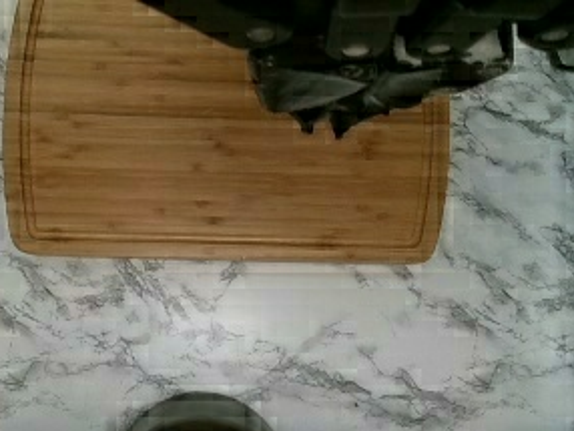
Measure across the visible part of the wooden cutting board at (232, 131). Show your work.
Real span ≈ 42.1 cm
Edges: (5, 126), (448, 136)
Span in the image = √((448 − 5)² + (136 − 126)²) = 443 px
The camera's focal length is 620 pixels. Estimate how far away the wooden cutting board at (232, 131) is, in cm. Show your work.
Distance from the camera = focal length × real span / span in the image = 620 × 42.1 / 443 = 58.9 cm
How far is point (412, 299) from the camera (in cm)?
59.8
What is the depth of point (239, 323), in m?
0.591
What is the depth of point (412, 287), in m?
0.599
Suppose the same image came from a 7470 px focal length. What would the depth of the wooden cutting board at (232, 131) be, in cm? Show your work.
Distance from the camera = focal length × real span / span in the image = 7470 × 42.1 / 443 = 709.9 cm
